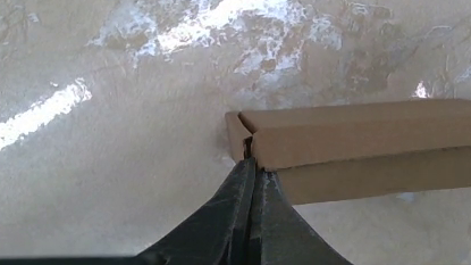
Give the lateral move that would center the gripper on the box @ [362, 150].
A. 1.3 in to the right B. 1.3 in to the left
A
